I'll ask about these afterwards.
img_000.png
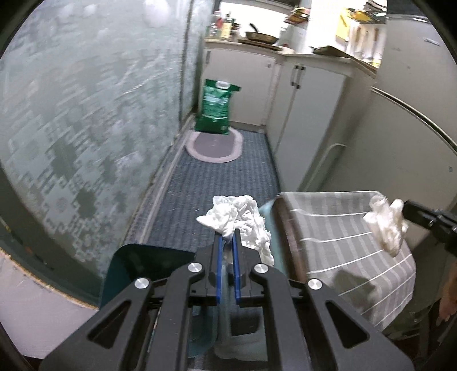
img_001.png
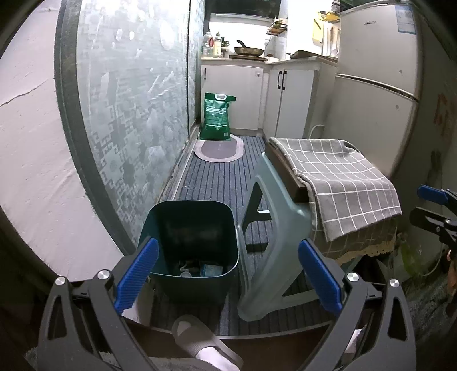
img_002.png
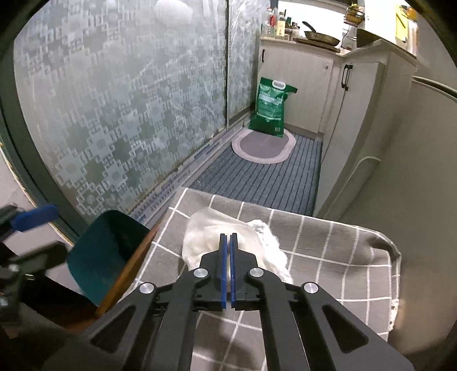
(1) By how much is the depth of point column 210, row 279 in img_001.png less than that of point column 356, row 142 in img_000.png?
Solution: 0.129 meters
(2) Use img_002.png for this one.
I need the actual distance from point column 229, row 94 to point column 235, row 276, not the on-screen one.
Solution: 1.104 meters
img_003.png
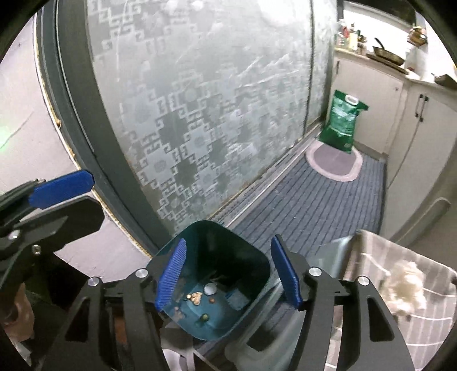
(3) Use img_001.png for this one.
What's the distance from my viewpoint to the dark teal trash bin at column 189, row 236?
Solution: 0.531 meters
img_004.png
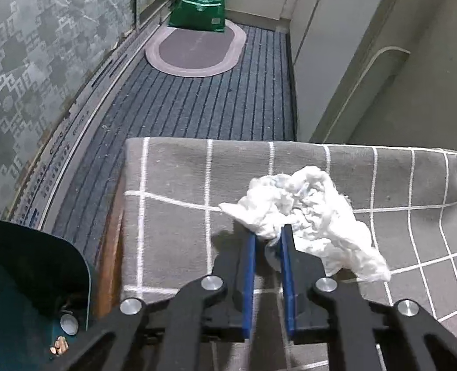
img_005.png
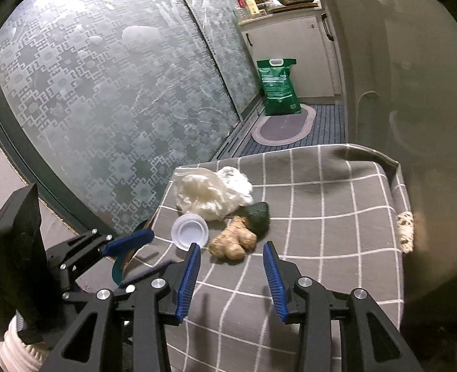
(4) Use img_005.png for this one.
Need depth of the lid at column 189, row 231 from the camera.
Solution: 0.198 meters
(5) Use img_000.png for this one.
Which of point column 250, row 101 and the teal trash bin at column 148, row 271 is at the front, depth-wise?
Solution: the teal trash bin at column 148, row 271
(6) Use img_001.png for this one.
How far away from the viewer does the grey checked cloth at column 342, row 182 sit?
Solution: 0.252 meters
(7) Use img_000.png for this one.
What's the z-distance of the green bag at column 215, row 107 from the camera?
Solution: 1.195 meters
